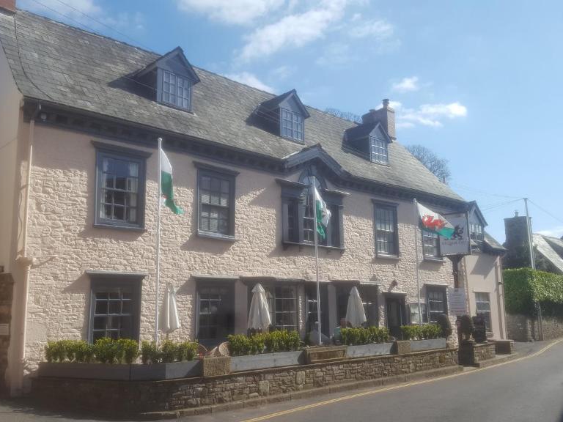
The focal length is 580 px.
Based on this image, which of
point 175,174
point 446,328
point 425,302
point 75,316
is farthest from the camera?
point 425,302

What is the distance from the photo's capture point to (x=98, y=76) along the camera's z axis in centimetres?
1670

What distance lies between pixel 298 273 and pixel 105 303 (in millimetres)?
7064

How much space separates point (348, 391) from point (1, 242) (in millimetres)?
9389

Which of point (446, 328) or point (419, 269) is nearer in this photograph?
point (446, 328)

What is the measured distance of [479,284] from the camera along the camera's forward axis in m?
27.7

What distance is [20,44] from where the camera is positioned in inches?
617

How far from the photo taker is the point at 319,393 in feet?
46.3

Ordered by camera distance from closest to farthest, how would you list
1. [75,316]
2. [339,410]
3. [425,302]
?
1. [339,410]
2. [75,316]
3. [425,302]

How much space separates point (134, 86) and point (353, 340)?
993 cm

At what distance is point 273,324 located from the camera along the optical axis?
60.3 ft

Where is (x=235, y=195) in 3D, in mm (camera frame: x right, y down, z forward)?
(-1427, -468, 18078)

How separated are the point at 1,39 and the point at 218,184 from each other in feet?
23.1

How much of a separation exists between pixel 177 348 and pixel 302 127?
40.0ft

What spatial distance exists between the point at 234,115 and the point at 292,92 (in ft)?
9.12

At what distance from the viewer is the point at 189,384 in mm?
11656

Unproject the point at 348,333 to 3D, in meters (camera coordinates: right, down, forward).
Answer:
(1.91, 3.49, 16.48)

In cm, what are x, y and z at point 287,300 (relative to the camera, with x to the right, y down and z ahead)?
(21, 297, 1917)

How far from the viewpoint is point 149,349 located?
39.1ft

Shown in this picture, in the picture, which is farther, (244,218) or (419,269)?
(419,269)

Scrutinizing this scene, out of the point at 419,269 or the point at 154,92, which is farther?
the point at 419,269

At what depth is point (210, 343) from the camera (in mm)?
16516

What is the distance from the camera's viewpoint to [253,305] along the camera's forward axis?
54.4ft
